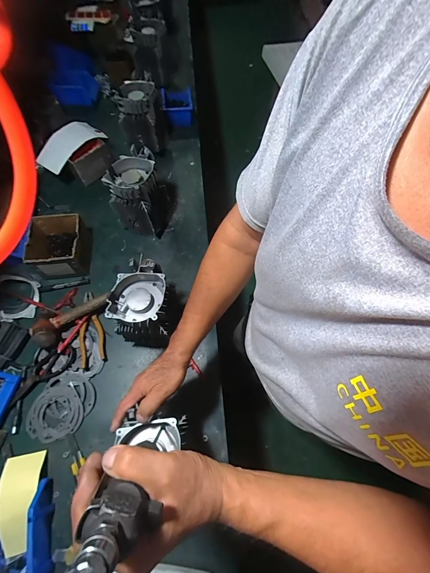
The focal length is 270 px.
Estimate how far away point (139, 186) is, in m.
0.735
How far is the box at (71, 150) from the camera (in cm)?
92.6
